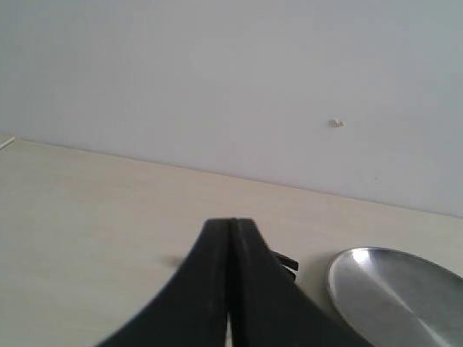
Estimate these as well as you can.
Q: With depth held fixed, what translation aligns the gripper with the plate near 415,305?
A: Right: 207 mm, down: 273 mm
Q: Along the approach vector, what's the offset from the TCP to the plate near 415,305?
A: 281 mm
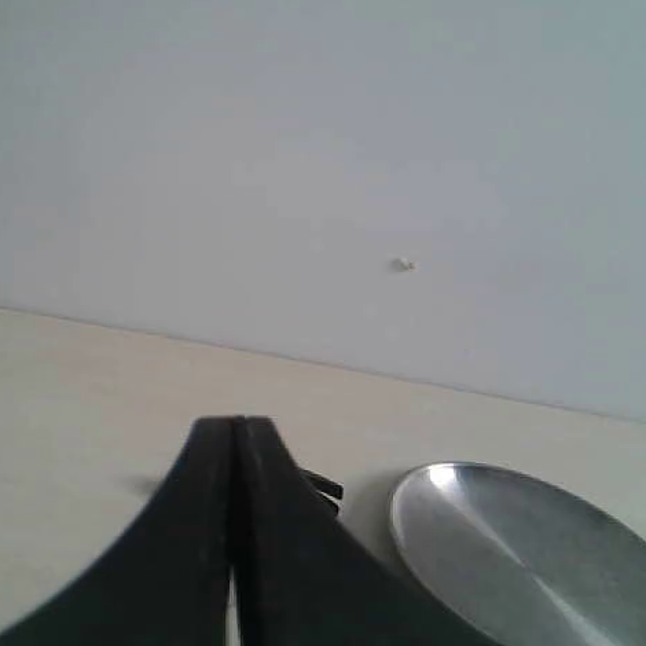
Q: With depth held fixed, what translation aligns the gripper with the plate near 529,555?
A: Right: 207 mm, down: 273 mm
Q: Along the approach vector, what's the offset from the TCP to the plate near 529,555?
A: 281 mm
